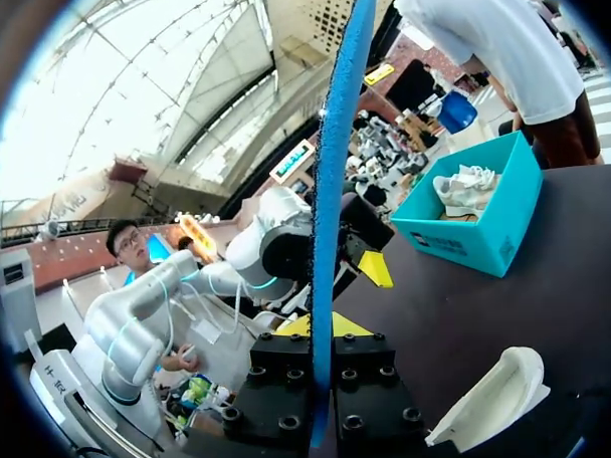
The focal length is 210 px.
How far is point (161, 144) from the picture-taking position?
4.265 m

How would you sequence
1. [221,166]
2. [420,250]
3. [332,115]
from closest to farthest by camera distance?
[332,115], [420,250], [221,166]

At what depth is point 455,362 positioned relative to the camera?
230 mm

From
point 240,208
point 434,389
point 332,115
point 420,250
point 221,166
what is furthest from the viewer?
point 240,208

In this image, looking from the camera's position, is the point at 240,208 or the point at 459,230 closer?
the point at 459,230

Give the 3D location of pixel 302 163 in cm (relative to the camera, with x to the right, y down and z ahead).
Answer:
(-11.3, -233.8, 728.1)

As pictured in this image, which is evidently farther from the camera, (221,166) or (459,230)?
(221,166)

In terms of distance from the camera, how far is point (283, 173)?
741.6 cm

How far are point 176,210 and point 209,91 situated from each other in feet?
12.617

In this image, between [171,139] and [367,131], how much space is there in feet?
16.742

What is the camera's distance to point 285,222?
0.348 m

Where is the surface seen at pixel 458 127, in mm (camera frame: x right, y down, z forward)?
(2026, -1420, 2058)

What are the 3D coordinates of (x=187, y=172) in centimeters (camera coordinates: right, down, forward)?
(-377.9, -181.0, 582.0)

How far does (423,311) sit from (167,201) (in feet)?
22.825

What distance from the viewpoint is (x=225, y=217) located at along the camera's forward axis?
7.785 metres

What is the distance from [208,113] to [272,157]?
10.325 feet

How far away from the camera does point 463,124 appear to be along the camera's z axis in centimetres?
196.4

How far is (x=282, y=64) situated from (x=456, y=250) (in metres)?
7.192

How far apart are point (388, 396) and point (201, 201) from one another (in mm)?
7878

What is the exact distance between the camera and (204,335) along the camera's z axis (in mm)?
693

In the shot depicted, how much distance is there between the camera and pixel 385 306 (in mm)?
535

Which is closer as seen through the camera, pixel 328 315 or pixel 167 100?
pixel 328 315

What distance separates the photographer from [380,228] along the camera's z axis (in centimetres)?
173.8
